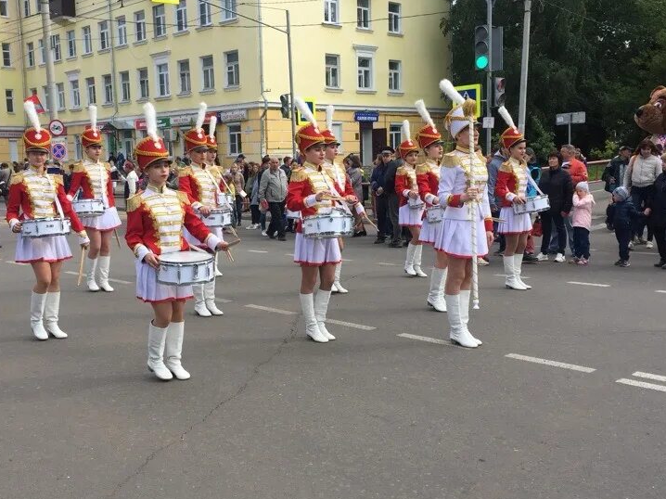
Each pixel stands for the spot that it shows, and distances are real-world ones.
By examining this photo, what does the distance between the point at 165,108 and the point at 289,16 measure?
860 centimetres

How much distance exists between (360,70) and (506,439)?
3466cm

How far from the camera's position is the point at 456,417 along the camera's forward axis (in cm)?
516

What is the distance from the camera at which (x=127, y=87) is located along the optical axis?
40743mm

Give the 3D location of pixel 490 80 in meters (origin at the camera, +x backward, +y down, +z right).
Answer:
(-16.54, -3.70, 3.43)

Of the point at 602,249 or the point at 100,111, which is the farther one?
the point at 100,111

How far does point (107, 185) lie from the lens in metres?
10.6

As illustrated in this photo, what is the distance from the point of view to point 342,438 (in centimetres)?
481

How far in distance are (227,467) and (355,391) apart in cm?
161

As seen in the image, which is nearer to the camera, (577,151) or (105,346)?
(105,346)

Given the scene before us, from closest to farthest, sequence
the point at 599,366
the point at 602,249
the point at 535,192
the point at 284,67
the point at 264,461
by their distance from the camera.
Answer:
the point at 264,461
the point at 599,366
the point at 535,192
the point at 602,249
the point at 284,67

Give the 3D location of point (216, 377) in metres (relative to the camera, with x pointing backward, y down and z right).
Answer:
(-6.23, 1.06, -0.97)

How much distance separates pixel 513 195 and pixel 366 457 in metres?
5.43

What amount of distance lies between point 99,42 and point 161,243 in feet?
130

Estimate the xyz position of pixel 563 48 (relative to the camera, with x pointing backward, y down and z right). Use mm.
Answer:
(-36093, -9544, 10938)

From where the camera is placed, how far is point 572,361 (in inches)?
257

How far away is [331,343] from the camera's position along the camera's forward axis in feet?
24.0

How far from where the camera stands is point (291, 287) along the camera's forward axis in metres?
10.6

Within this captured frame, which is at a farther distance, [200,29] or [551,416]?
[200,29]

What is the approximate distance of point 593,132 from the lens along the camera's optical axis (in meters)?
40.2

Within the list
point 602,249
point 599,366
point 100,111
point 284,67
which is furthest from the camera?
point 100,111

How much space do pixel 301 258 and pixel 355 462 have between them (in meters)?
3.08

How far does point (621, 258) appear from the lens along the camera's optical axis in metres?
11.9
